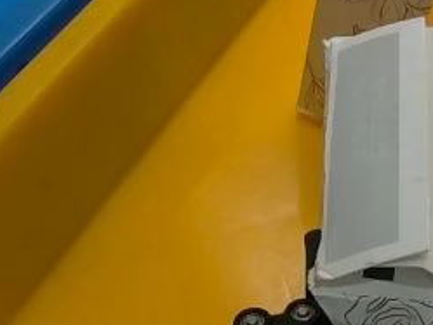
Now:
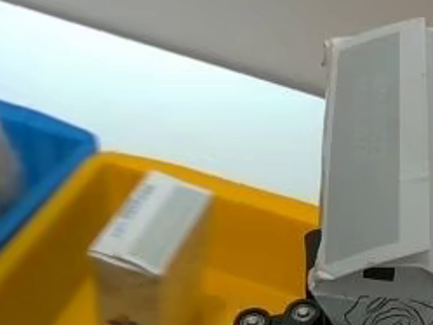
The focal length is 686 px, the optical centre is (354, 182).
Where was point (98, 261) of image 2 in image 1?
out of view
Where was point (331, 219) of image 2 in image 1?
moved
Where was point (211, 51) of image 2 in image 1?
out of view
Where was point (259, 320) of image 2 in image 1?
on the gripper
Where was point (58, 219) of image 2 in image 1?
out of view
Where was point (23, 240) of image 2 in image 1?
out of view
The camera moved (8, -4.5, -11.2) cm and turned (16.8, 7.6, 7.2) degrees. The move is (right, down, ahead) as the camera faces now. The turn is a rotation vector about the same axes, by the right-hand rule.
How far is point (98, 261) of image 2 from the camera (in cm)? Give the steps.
Match in image 1: out of view, so can't triangulate
Depth by eye ≈ 29.9 cm
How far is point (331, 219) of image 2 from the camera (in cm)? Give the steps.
Match in image 1: it moved, so can't triangulate
Depth by eye ≈ 13.7 cm
